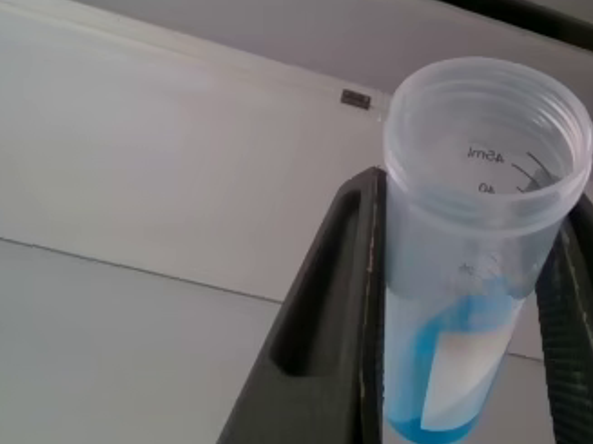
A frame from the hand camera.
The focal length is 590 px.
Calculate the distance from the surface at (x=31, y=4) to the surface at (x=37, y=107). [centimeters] 14.8 cm
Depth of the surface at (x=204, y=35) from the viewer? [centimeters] 105.6 cm
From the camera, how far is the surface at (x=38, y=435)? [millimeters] 1062 mm
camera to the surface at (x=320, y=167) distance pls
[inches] 35.9 in
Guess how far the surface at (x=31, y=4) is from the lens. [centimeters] 85.7 cm
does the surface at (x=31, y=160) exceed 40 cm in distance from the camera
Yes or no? yes
